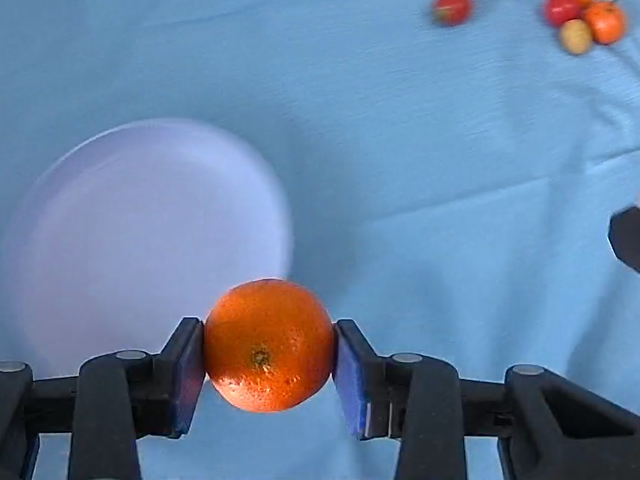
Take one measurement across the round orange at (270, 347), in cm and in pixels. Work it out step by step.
True size ≈ 3.5 cm
Endpoints: (270, 279), (270, 413)
Size in the image = 413 - 279 = 134 px
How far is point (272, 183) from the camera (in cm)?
36.0
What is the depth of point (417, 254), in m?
0.35
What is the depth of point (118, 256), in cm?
36.9
